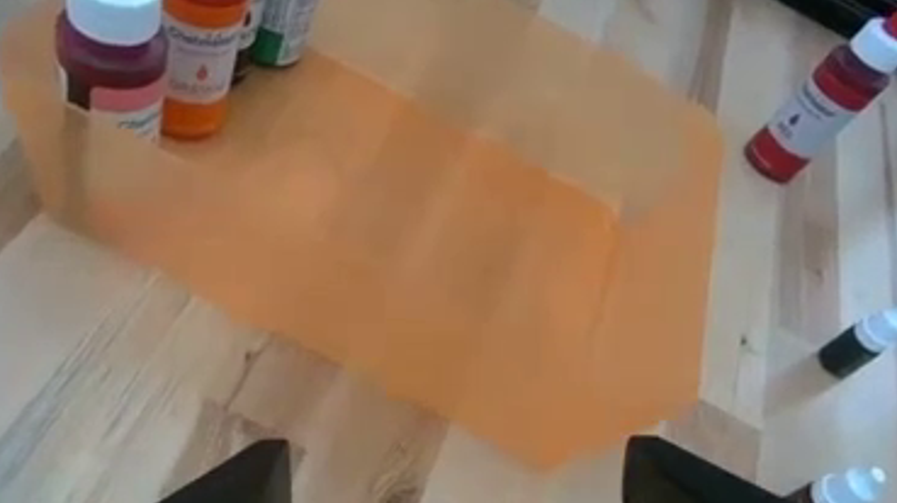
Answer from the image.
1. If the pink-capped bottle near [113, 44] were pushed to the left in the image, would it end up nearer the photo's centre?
no
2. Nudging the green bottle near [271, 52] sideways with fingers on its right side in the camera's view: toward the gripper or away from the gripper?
away from the gripper
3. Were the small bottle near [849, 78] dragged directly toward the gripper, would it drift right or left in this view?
left
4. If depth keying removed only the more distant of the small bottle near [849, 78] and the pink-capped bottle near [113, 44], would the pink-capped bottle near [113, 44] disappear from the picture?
no
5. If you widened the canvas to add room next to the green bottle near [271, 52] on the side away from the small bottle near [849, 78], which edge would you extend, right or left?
left
